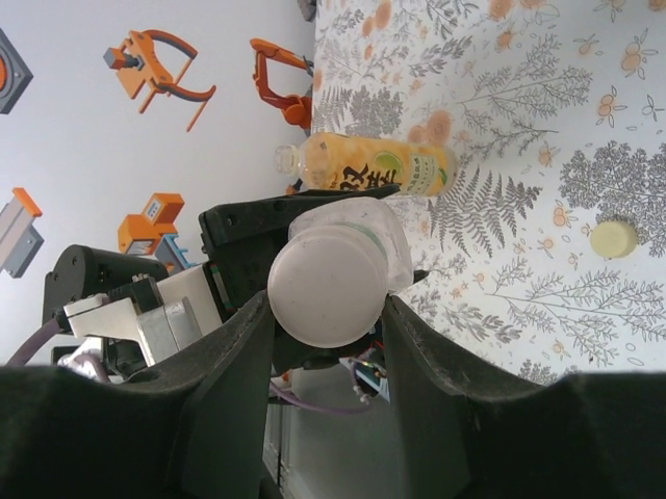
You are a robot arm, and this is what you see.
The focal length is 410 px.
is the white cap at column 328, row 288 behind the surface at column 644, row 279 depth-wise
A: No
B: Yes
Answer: A: No
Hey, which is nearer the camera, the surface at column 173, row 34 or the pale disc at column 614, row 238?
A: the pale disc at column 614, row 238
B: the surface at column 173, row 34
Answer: A: the pale disc at column 614, row 238
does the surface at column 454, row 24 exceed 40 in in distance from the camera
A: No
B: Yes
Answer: A: No
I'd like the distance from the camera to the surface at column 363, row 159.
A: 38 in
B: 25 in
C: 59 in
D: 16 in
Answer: D: 16 in
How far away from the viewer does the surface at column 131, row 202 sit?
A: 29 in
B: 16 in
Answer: A: 29 in
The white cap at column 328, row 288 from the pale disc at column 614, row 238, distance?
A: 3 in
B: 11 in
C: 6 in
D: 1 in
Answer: B: 11 in
